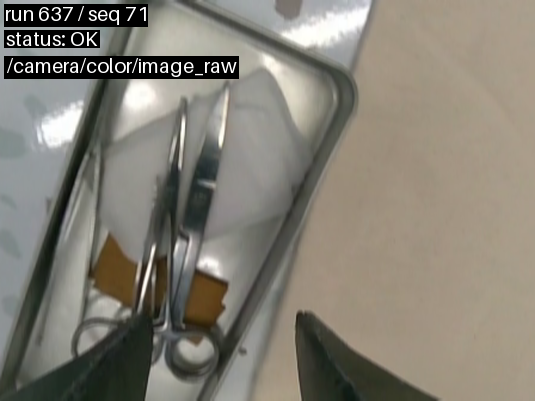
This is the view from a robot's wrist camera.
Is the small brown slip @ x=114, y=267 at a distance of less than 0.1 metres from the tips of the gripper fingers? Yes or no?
Yes.
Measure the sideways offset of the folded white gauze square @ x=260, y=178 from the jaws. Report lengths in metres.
right: 0.013
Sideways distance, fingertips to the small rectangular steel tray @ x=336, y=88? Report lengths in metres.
right: 0.043
